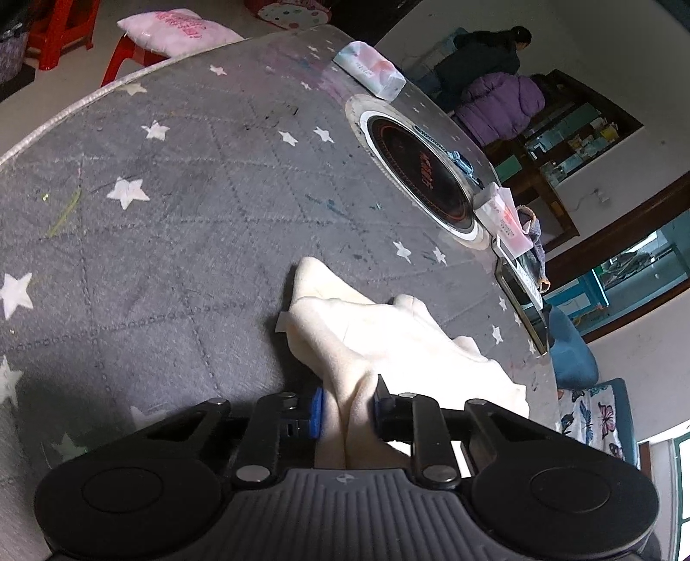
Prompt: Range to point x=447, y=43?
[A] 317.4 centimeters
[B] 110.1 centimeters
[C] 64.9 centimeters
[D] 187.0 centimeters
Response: A

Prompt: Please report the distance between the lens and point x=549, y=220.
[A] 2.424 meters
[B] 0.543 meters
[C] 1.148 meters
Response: A

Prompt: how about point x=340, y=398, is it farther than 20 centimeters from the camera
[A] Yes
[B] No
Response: B

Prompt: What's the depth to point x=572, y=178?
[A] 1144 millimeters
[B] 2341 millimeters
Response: B

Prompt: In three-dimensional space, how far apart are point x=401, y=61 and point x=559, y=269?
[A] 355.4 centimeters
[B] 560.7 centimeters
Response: A

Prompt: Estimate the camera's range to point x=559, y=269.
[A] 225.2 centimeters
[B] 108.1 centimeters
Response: A

